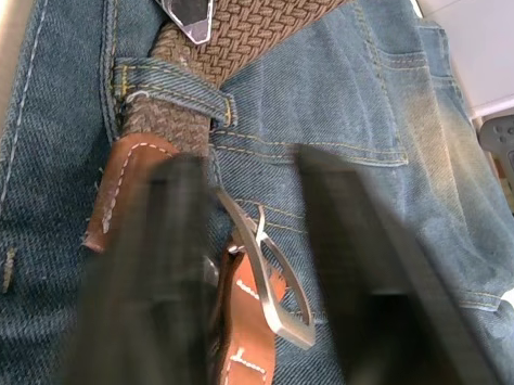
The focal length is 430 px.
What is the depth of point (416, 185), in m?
0.29
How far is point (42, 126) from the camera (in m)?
0.10
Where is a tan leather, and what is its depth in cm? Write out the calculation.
Location: (137, 152)
Edges: (88, 225), (154, 136)
Apparent size = sqrt((154 - 88)^2 + (225 - 136)^2) = 111 px
True size ≈ 2.8 cm
Distance = focal length * true size / apparent size = 430 * 2.8 / 111 = 10.8 cm
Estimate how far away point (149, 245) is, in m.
0.07
